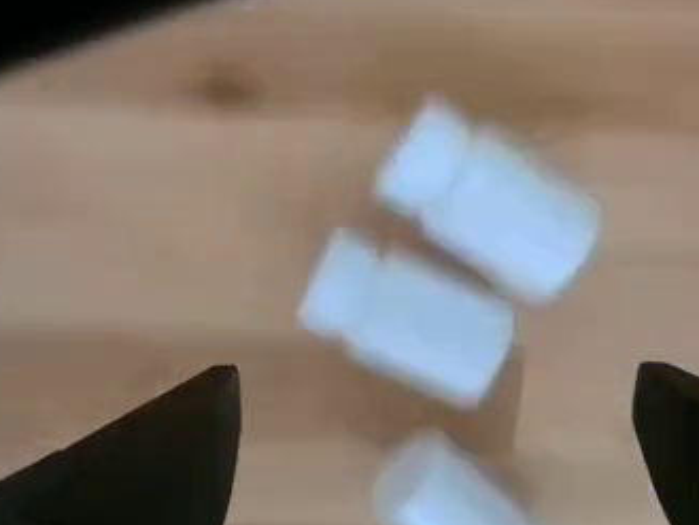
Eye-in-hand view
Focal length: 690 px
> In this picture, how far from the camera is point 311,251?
11 inches
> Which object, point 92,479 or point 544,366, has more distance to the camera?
point 544,366
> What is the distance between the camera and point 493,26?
9 inches
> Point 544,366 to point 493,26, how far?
5 inches
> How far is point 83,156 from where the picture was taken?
10 inches
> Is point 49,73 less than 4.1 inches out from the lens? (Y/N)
N
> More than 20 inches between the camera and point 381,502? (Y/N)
N
